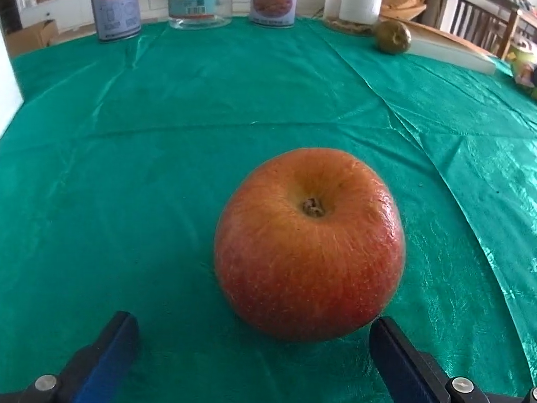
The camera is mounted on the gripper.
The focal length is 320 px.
### Is the green tablecloth at (165, 109) farther from the camera than the red apple at (309, 245), or is it the other way around?
The green tablecloth sits farther back.

### How much jaw opening does the red apple at (309, 245) require?
Roughly 0.058 m.

### How far is the red apple at (309, 245) away from the green tablecloth at (165, 109)?
About 0.182 m.

